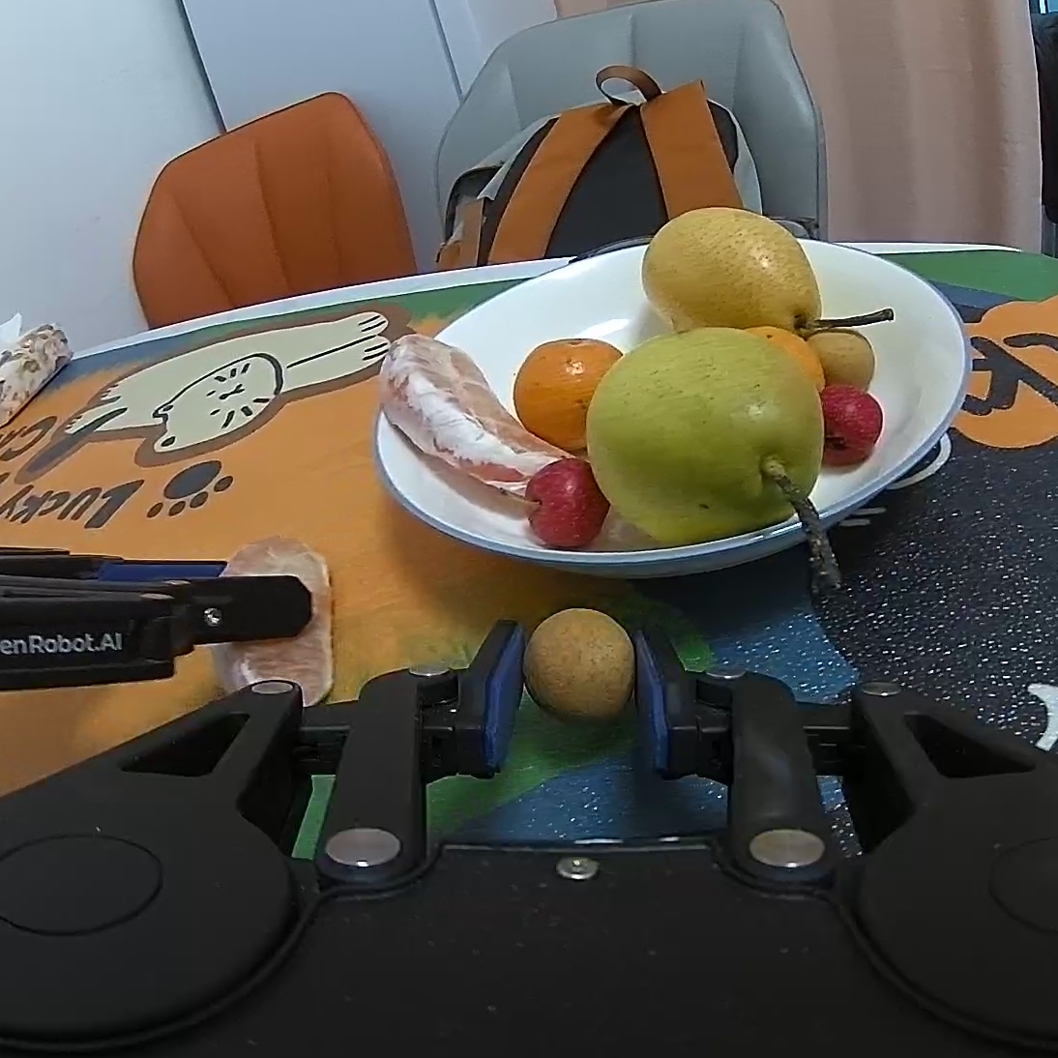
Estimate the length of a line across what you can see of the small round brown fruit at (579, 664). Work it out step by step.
Physical span ≈ 2.2 cm
Edge pixels: (576, 721), (584, 608)
Span in the image = √((584 − 576)² + (721 − 608)²) = 113 px
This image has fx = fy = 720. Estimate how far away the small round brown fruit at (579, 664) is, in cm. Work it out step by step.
Depth = focal length × physical span / span in the image = 720 × 2.2 / 113 = 14.0 cm
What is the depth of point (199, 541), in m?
0.290
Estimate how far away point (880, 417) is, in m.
0.211
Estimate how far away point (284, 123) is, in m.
1.010
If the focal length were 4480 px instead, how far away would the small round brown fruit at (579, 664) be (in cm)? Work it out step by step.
Depth = focal length × physical span / span in the image = 4480 × 2.2 / 113 = 87.2 cm
